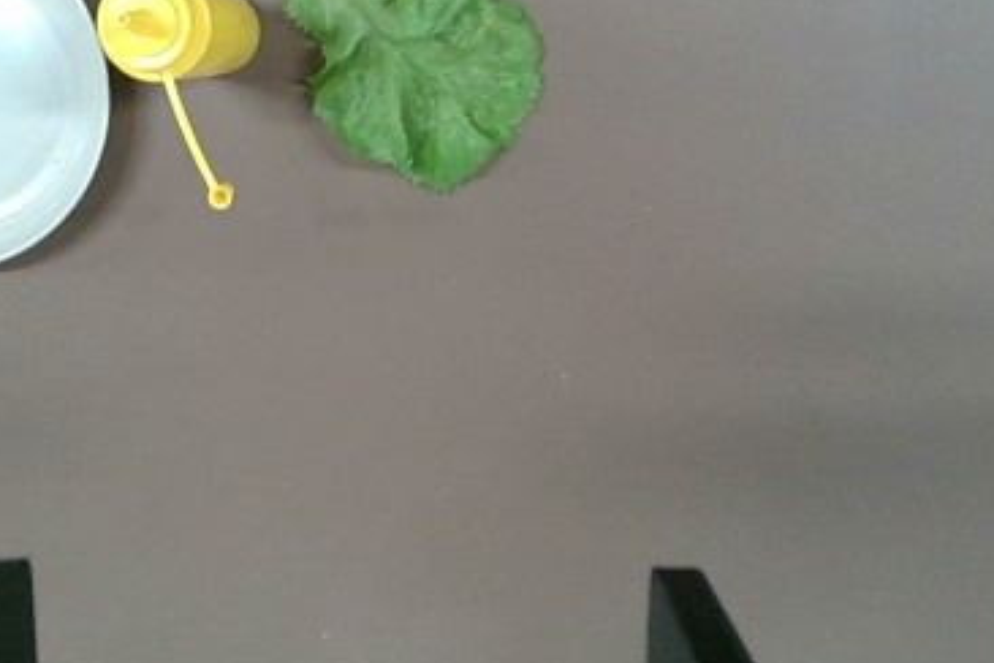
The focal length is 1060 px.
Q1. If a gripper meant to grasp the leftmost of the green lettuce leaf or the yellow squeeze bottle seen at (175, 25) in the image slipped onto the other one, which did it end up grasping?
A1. the green lettuce leaf

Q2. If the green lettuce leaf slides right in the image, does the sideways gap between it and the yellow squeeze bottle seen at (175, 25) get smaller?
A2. no

